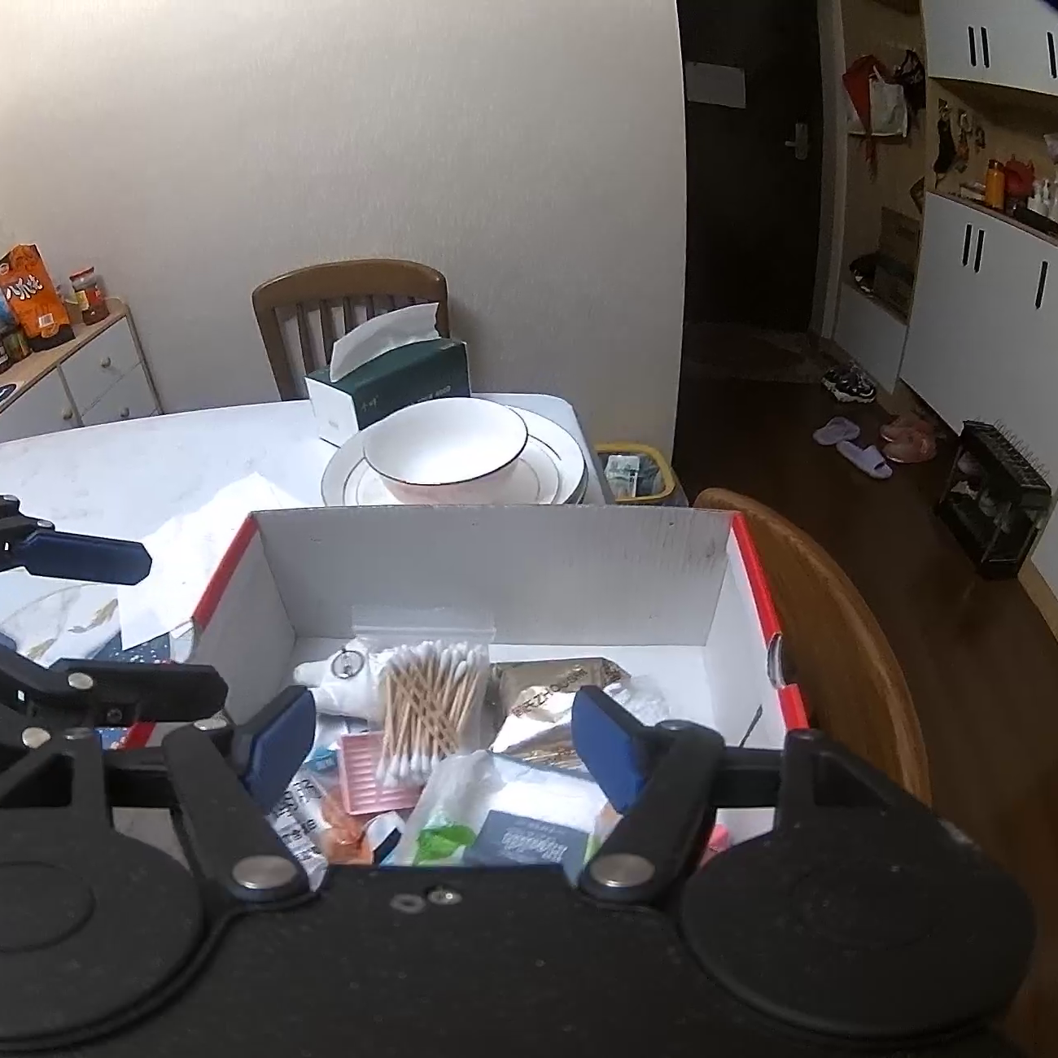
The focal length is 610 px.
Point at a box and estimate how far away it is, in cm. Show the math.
Pixel: (429, 369)
Edge pixels: (313, 411), (467, 368)
Apparent size = sqrt((467 - 313)^2 + (411 - 368)^2) = 160 px
Physical size: about 16.4 cm
Depth = focal length * physical size / apparent size = 610 * 16.4 / 160 = 62.5 cm
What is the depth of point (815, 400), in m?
2.099
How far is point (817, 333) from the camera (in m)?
2.476
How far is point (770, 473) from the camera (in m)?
1.765
